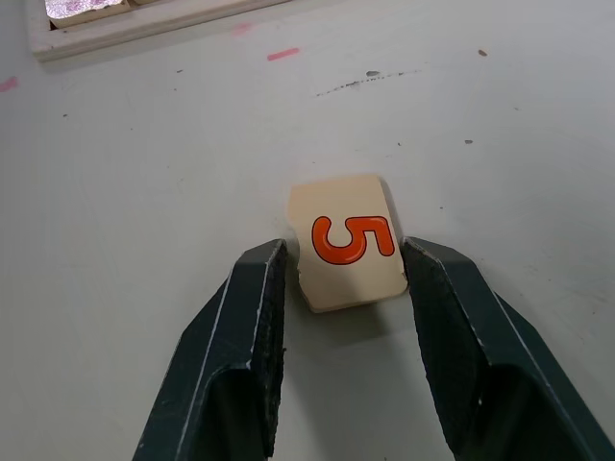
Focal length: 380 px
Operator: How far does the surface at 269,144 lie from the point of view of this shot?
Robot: Its depth is about 11.5 cm.
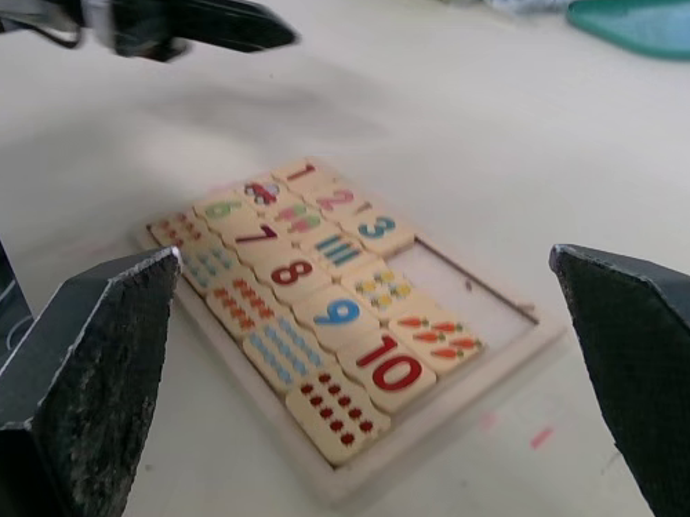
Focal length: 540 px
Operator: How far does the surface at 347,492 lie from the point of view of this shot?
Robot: Its depth is about 18.5 cm.
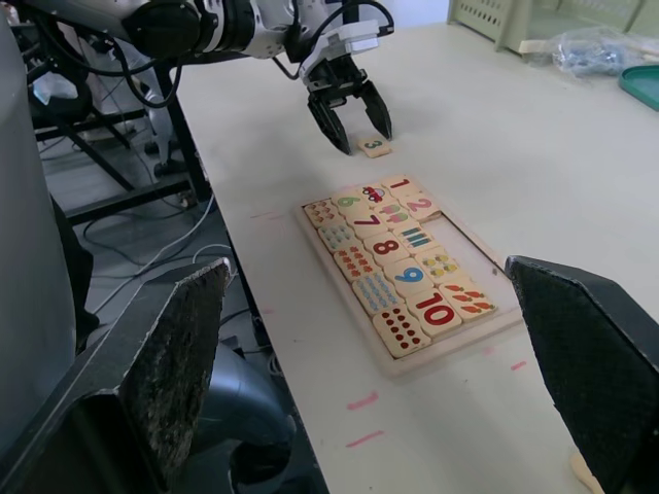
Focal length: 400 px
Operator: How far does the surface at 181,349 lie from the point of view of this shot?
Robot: Its depth is about 7.3 cm.
